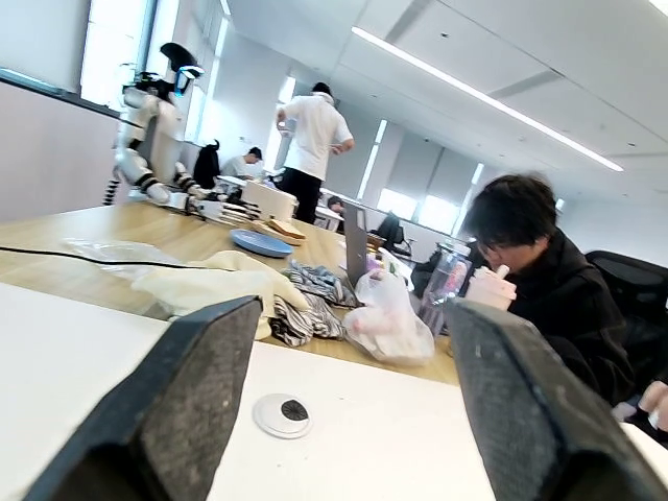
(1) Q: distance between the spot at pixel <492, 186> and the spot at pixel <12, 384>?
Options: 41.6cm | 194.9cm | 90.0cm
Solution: 90.0cm
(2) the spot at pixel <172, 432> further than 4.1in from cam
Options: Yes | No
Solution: No
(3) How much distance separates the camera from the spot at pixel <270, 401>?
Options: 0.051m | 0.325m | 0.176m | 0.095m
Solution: 0.325m
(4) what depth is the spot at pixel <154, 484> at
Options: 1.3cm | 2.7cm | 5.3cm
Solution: 5.3cm
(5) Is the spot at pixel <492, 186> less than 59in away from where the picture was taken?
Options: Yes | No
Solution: Yes
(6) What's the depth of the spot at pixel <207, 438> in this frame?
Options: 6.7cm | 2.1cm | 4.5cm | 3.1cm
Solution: 6.7cm
